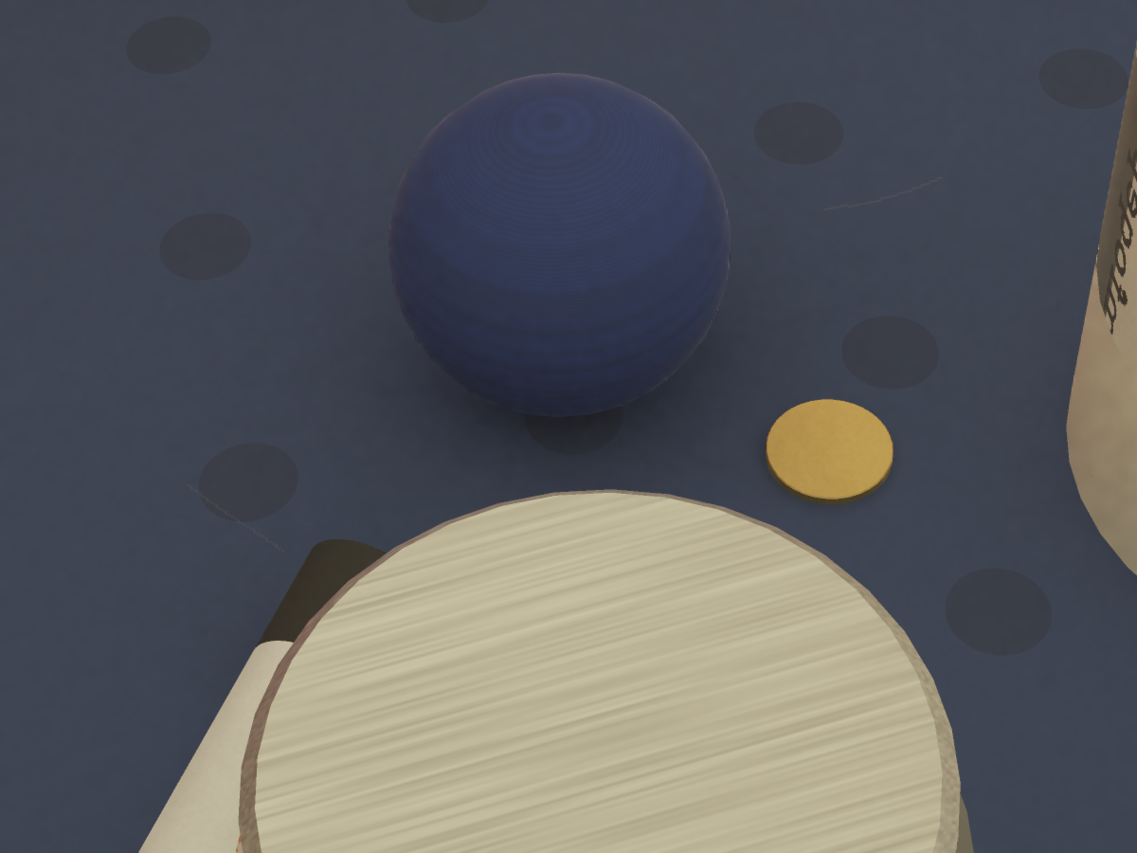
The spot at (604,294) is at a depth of 375 mm.
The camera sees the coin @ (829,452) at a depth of 404 mm.
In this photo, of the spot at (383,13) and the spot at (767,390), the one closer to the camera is the spot at (767,390).
